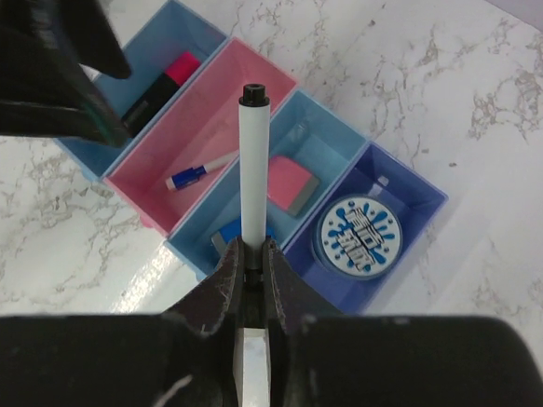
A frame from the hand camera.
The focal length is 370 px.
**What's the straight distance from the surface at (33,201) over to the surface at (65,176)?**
approximately 42 millimetres

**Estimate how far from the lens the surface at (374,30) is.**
approximately 384 millimetres

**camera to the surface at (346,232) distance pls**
approximately 276 millimetres

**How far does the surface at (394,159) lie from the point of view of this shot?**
approximately 284 millimetres

